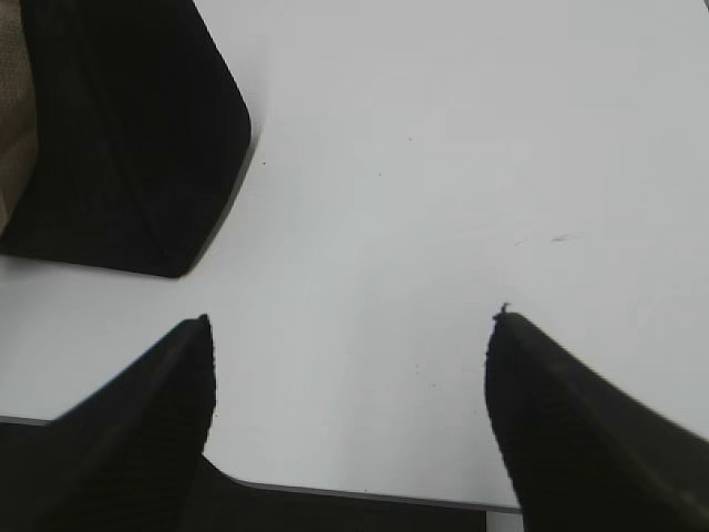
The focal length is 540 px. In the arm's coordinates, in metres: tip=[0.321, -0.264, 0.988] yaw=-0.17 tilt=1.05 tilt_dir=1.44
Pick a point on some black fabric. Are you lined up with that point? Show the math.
Black fabric: at (144, 122)
Spot straight below the gripper: (374, 521)
Offset right in the image ≈ -0.125 m
Offset up in the image ≈ 0.202 m
Image right, in the arm's axes = (cos(yaw), sin(yaw)) = (cos(-0.17), sin(-0.17)) = (0.986, -0.169)
Image up, in the arm's axes = (-sin(yaw), cos(yaw)) = (0.169, 0.986)
Move = offset right × image right + offset up × image up = -0.125 × (0.986, -0.169) + 0.202 × (0.169, 0.986) = (-0.089, 0.220) m
New position = tip + move = (0.321, -0.264) + (-0.089, 0.220) = (0.232, -0.044) m
Length of the move = √((-0.089)² + 0.220²) = 0.237 m
Lined up (within 0.02 m)? 0.237 ≥ 0.02, so no
